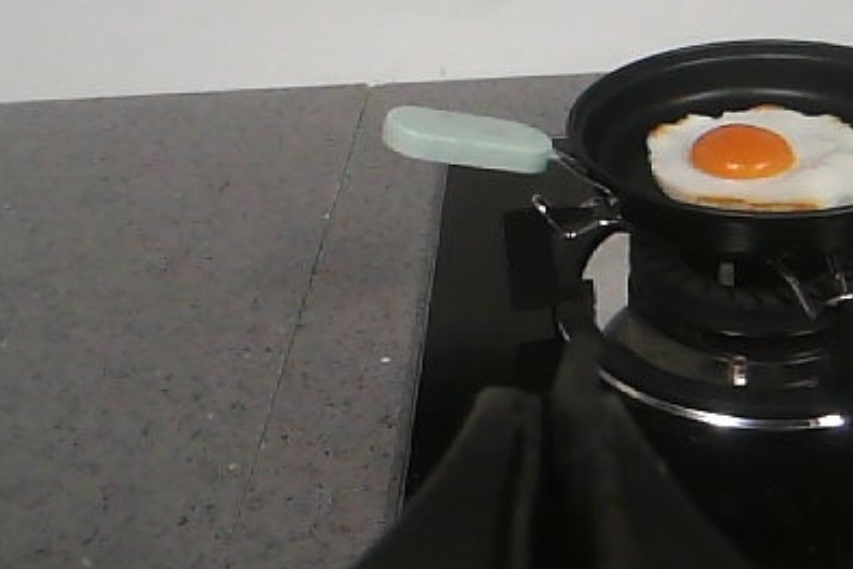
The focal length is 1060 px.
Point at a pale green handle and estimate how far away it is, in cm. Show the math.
Location: (425, 133)
Edge pixels: (383, 128), (552, 152)
Size in pixels = √((552 - 383)² + (152 - 128)²) = 171 px
Actual size ≈ 6.4 cm
Depth = focal length × actual size / size in pixels = 1060 × 6.4 / 171 = 39.7 cm
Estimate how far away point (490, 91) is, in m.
0.698
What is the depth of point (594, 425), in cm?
10.6
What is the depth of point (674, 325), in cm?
43.9
